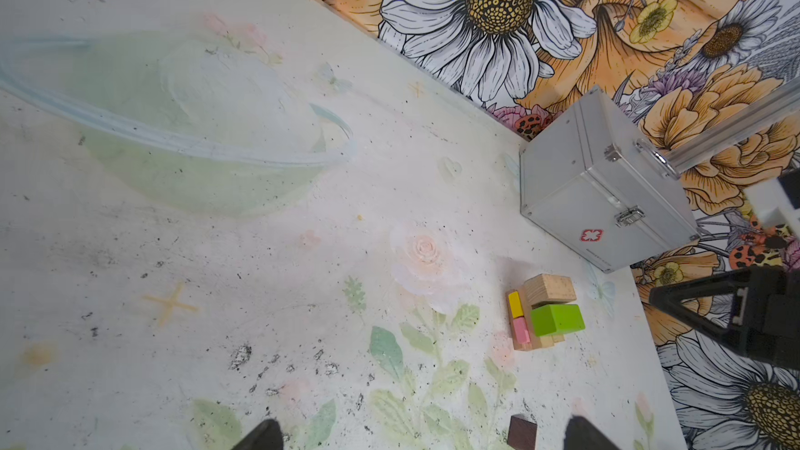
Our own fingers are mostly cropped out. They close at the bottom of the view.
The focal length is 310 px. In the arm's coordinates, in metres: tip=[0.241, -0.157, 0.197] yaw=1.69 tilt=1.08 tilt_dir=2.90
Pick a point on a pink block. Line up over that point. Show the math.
Pink block: at (520, 326)
Going straight down, the gripper lands at: (286, 444)
Gap right in the image ≈ 0.249 m
Gap up in the image ≈ 0.118 m
Image right, in the arm's axes = (cos(yaw), sin(yaw)) = (cos(1.69), sin(1.69)) = (-0.119, 0.993)
Image up, in the arm's axes = (-sin(yaw), cos(yaw)) = (-0.993, -0.119)
Move = gap right * image right + gap up * image up = 0.249 * (-0.119, 0.993) + 0.118 * (-0.993, -0.119) = (-0.147, 0.233) m
New position = tip + move = (0.241, -0.157) + (-0.147, 0.233) = (0.094, 0.076) m
Length of the move = sqrt((-0.147)^2 + 0.233^2) = 0.275 m
Already lined up (within 0.02 m)? 0.275 >= 0.02, so no
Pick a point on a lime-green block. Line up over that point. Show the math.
Lime-green block: at (556, 319)
Going straight down, the gripper lands at: (286, 444)
Gap right in the image ≈ 0.249 m
Gap up in the image ≈ 0.112 m
Image right, in the arm's axes = (cos(yaw), sin(yaw)) = (cos(1.69), sin(1.69)) = (-0.119, 0.993)
Image up, in the arm's axes = (-sin(yaw), cos(yaw)) = (-0.993, -0.119)
Move = gap right * image right + gap up * image up = 0.249 * (-0.119, 0.993) + 0.112 * (-0.993, -0.119) = (-0.141, 0.234) m
New position = tip + move = (0.241, -0.157) + (-0.141, 0.234) = (0.100, 0.077) m
Length of the move = sqrt((-0.141)^2 + 0.234^2) = 0.273 m
Already lined up (within 0.02 m)? 0.273 >= 0.02, so no
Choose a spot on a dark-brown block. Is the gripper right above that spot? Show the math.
Dark-brown block: at (523, 429)
Going straight down, the gripper lands at: (286, 444)
Gap right in the image ≈ 0.247 m
Gap up in the image ≈ 0.012 m
Image right, in the arm's axes = (cos(yaw), sin(yaw)) = (cos(1.69), sin(1.69)) = (-0.119, 0.993)
Image up, in the arm's axes = (-sin(yaw), cos(yaw)) = (-0.993, -0.119)
Move = gap right * image right + gap up * image up = 0.247 * (-0.119, 0.993) + 0.012 * (-0.993, -0.119) = (-0.041, 0.244) m
New position = tip + move = (0.241, -0.157) + (-0.041, 0.244) = (0.200, 0.087) m
Length of the move = sqrt((-0.041)^2 + 0.244^2) = 0.247 m
Lined up (within 0.02 m)? 0.247 >= 0.02, so no
